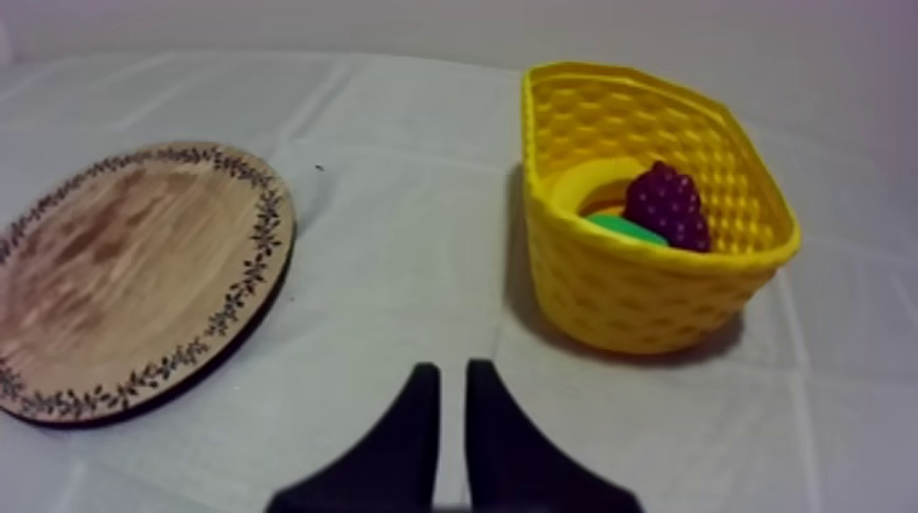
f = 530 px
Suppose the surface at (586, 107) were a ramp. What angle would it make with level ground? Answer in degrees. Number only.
80
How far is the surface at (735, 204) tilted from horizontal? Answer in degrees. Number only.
78
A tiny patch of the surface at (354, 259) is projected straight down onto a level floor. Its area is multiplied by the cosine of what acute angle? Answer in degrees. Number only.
0
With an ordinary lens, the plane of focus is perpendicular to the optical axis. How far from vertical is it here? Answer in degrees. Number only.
45
